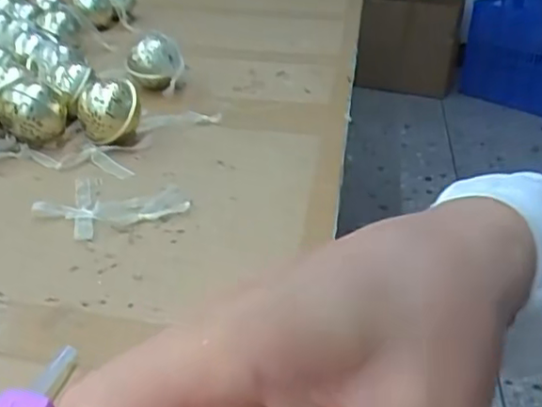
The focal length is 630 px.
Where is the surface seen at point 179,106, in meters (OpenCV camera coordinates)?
(-0.097, -0.102, 0.657)

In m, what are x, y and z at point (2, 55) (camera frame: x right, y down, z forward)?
(-0.271, -0.150, 0.622)

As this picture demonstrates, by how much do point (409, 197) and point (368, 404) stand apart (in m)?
2.335

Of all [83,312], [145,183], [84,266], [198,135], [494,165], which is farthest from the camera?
[494,165]

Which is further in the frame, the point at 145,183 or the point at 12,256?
the point at 145,183

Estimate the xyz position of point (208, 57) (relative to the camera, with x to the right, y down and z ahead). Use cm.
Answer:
(-8.0, -18.5, 79.5)

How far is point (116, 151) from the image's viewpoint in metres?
0.543

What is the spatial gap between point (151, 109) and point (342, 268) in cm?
52.9

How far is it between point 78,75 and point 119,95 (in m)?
0.060

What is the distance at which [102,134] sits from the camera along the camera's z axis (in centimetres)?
54.0

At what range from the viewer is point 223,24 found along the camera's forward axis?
1129 millimetres

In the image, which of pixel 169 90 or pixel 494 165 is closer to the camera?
pixel 169 90

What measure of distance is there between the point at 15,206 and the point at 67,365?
17.5 centimetres

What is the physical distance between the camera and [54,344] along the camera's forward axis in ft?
1.106

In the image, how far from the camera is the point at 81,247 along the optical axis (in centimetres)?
41.6

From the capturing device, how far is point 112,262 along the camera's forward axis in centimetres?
40.5

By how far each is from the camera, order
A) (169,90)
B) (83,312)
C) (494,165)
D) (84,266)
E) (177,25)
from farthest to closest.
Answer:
(494,165), (177,25), (169,90), (84,266), (83,312)

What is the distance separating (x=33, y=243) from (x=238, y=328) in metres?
0.323

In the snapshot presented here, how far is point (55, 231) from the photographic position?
42.9 cm

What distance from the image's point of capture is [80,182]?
496 mm

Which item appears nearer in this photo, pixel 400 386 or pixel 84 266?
pixel 400 386

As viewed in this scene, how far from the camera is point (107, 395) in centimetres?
13.1

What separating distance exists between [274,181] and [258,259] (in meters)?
0.104
